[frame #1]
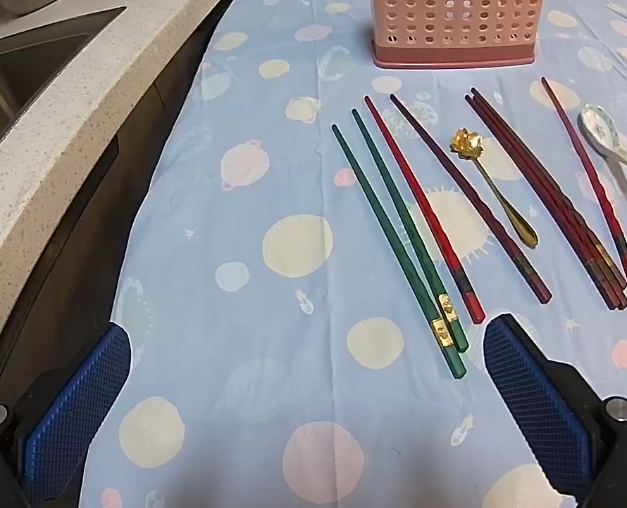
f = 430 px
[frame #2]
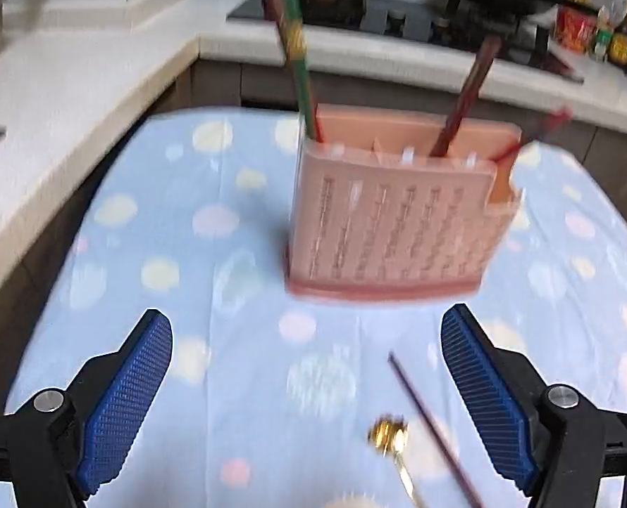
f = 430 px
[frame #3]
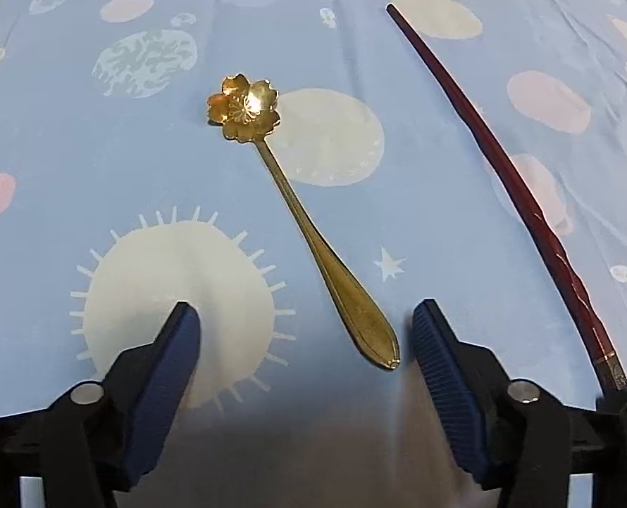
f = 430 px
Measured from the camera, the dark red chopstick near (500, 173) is 0.160 m away.
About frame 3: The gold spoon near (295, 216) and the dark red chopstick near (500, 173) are 0.085 m apart.
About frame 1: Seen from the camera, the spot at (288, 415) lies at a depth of 0.244 m.
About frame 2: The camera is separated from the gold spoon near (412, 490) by 0.259 m.
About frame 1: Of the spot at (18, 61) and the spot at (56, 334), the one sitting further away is the spot at (18, 61).
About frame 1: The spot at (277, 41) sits 0.471 m from the camera.
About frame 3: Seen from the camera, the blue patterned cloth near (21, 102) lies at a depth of 0.156 m.
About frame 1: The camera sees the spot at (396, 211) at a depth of 0.314 m.
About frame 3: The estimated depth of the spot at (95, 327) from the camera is 0.120 m.
